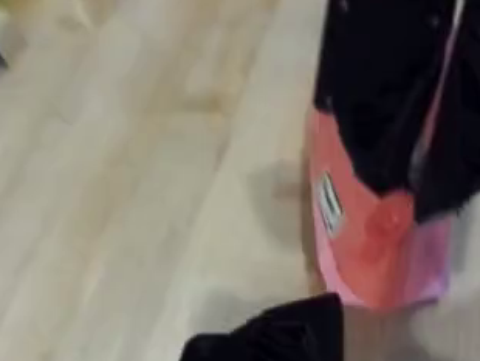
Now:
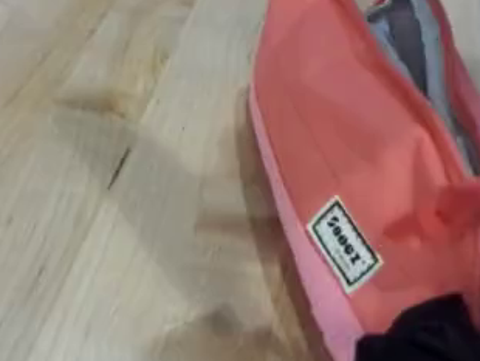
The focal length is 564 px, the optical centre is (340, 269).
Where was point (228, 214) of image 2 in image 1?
[291, 182]
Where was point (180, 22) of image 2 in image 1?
[264, 26]
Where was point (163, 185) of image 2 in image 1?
[251, 166]
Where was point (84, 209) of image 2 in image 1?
[199, 188]
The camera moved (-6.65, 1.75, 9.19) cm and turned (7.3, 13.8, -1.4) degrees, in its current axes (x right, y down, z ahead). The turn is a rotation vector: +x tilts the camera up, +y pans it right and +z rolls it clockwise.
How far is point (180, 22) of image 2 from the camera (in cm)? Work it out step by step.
Match in image 1: (264, 26)
Lens distortion: small
Without the rotation = (264, 26) rotated by (-7.3, -13.8, 1.4) degrees = (131, 92)
Shift in y = 92 - 22 = 70 px
Pixels from centre = 92 - 269 = -177 px
Depth = (focal length · move down - pixels from centre · move ahead) / shift = (564 · 1.75 - (-177) · 9.19) / 70 = (987 - (-1626.63)) / 70 = 2613.63 / 70 = 37.3 cm
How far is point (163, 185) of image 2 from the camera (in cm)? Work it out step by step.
Match in image 1: (251, 166)
Lens distortion: small
Without the rotation = (251, 166) rotated by (-7.3, -13.8, 1.4) degrees = (108, 231)
Shift in x = 108 - 163 = -55 px
Pixels from centre = 108 - 340 = -232 px
Depth = (focal length · move right - pixels from centre · move ahead) / shift = (564 · (-6.65) - (-232) · 9.19) / (-55) = (-3750.6 - (-2132.08)) / (-55) = -1618.52 / (-55) = 29.4 cm
